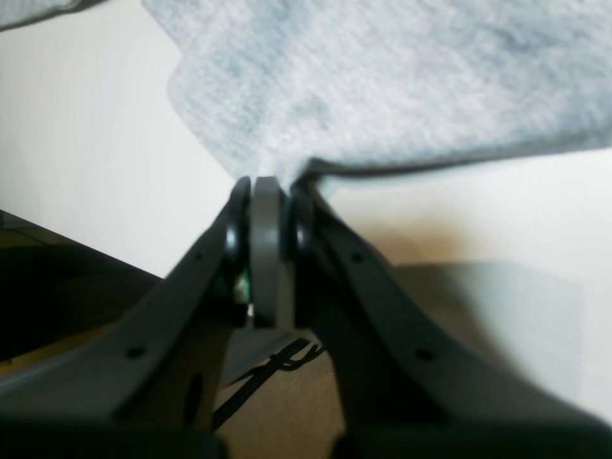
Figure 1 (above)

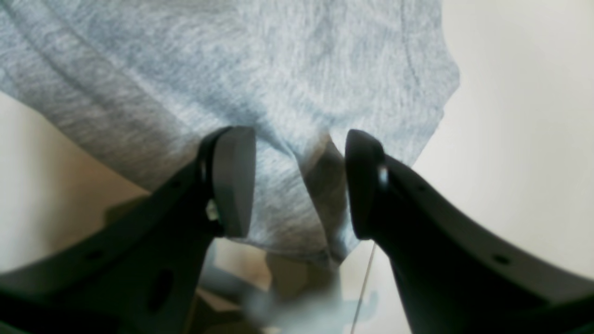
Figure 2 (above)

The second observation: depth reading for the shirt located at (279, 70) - 11.2 cm
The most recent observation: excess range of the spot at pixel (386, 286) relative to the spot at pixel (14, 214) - 5.4 cm
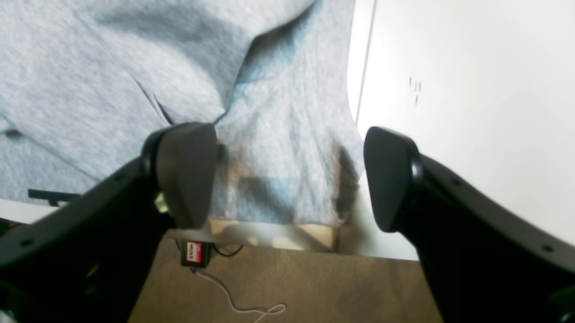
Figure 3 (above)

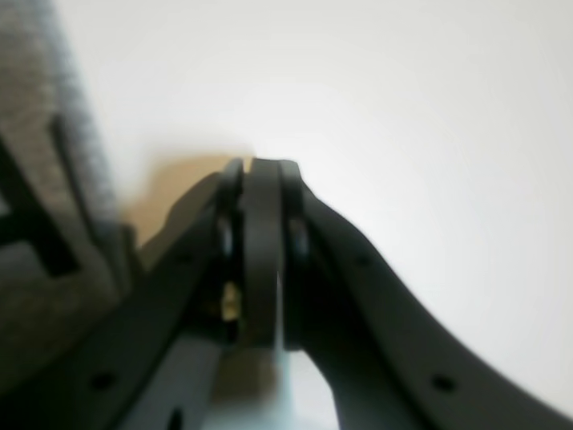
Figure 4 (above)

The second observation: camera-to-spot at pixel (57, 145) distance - 9.3 cm
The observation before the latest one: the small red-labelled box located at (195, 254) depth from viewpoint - 90.1 cm
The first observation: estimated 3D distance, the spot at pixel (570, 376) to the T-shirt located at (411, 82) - 8.3 cm
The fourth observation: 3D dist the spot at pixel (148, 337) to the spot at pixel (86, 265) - 5.4 cm
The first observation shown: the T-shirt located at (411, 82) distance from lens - 9.7 cm
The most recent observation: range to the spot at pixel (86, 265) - 10.8 cm
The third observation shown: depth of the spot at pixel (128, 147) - 14.3 cm
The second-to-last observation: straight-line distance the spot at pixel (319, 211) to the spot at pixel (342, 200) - 2.3 cm
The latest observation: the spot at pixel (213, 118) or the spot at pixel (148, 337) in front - The spot at pixel (148, 337)
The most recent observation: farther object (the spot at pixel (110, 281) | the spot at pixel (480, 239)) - The spot at pixel (480, 239)
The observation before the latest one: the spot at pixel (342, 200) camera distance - 16.7 cm
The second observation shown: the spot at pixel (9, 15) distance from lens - 8.6 cm
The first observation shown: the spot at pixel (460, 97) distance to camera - 9.1 cm
